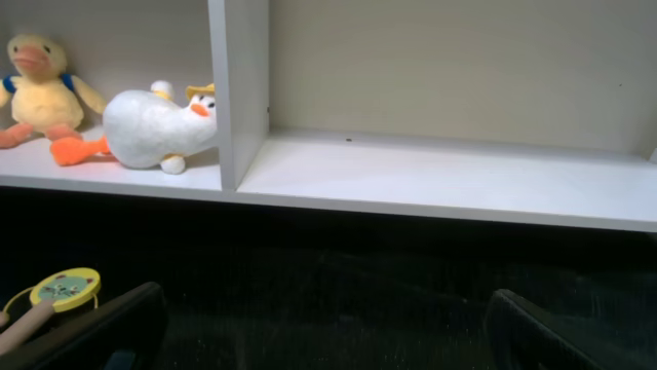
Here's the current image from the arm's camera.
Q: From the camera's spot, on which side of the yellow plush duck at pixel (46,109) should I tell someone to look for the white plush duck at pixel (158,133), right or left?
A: right
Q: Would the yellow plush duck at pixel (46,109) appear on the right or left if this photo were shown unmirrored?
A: left
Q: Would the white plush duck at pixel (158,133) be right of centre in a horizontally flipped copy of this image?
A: yes
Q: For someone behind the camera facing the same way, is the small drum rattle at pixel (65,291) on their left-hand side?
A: yes
